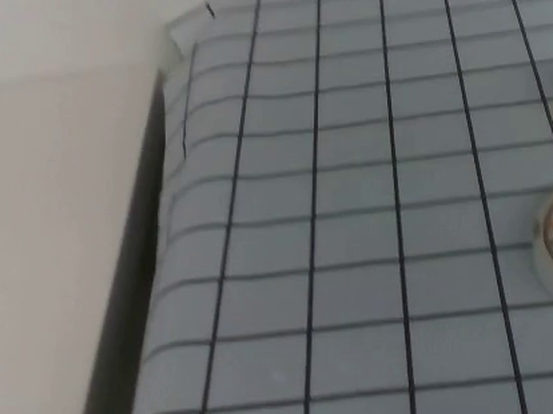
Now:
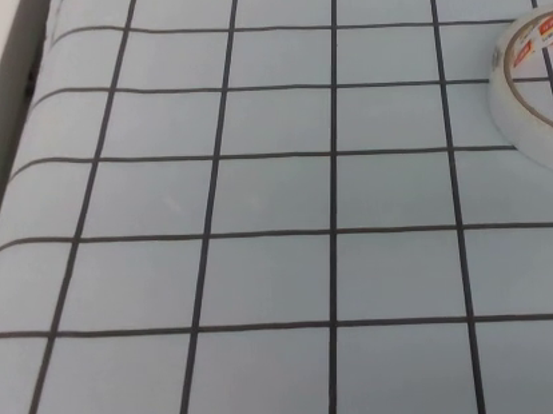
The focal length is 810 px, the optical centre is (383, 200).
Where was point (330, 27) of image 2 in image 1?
[394, 209]
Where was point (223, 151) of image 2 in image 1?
[314, 325]
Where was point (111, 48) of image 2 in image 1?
[218, 244]
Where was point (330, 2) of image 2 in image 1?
[393, 186]
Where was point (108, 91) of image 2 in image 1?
[219, 281]
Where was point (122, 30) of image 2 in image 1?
[225, 226]
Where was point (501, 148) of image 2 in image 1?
[548, 305]
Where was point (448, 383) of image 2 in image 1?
out of view
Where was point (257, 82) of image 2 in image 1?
[337, 261]
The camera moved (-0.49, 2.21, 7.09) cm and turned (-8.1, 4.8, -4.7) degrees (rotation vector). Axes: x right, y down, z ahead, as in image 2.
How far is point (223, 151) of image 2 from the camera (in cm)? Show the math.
Same point in image 1: (314, 325)
Lens distortion: small
Without the rotation = (314, 325) rotated by (8.1, -4.8, 4.7) degrees = (241, 201)
Parallax in y = 201 - 151 = 50 px
Pixels from centre = 201 - 200 = 1 px
Depth = (focal length * move down - pixels from centre * move ahead) / parallax = (810 * 2.21 - 1 * 7.09) / 50 = (1790.1 - 7.09) / 50 = 1783.01 / 50 = 35.7 cm
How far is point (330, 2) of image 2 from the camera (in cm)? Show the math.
Same point in image 1: (393, 186)
Lens distortion: small
Without the rotation = (393, 186) rotated by (8.1, -4.8, 4.7) degrees = (331, 68)
Parallax in y = 68 - 2 = 66 px
Pixels from centre = 68 - 200 = -132 px
Depth = (focal length * move down - pixels from centre * move ahead) / parallax = (810 * 2.21 - (-132) * 7.09) / 66 = (1790.1 - (-935.88)) / 66 = 2725.98 / 66 = 41.3 cm
